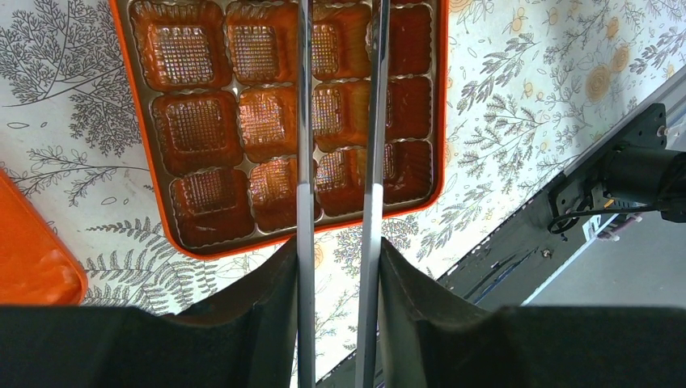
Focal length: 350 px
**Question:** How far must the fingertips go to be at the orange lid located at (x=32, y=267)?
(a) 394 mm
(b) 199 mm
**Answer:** (b)

